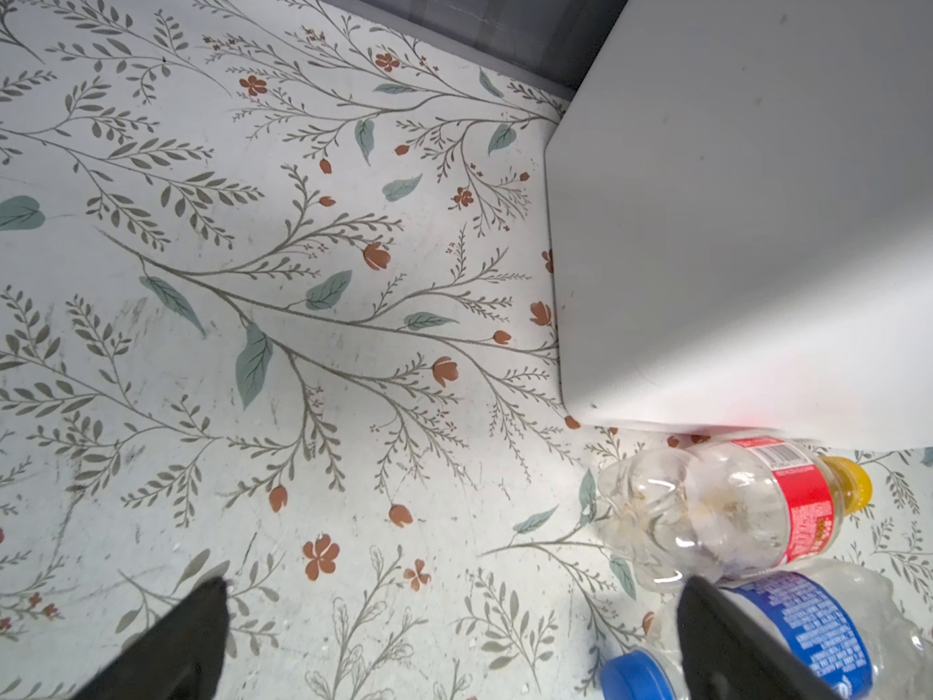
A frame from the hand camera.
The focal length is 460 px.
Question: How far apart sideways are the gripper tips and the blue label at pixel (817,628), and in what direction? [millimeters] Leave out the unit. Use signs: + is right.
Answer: 167

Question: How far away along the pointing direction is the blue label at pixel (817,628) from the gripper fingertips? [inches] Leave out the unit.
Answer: 2.6

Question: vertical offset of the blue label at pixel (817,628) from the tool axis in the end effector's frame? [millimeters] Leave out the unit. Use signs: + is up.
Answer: -111

